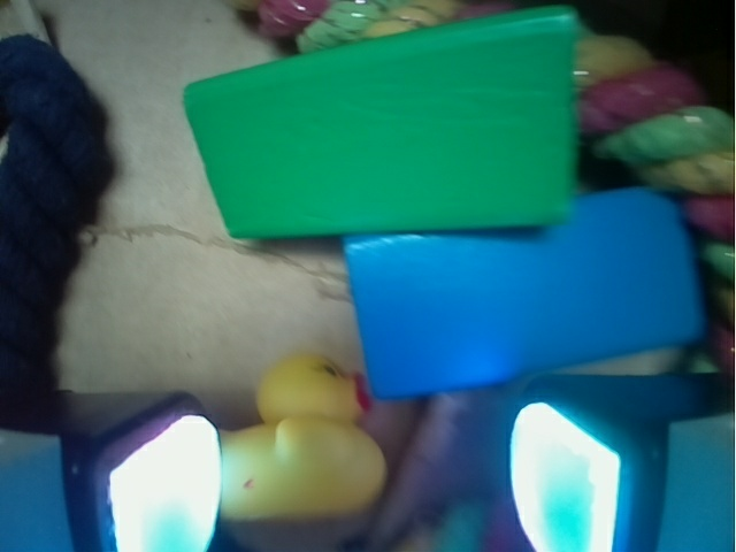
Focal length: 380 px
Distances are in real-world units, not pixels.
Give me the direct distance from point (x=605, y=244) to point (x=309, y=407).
6.3 centimeters

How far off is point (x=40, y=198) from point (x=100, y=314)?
2.9 centimeters

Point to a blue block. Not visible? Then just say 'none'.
(x=522, y=286)

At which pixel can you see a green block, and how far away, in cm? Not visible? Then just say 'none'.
(x=384, y=122), 6.2 centimeters

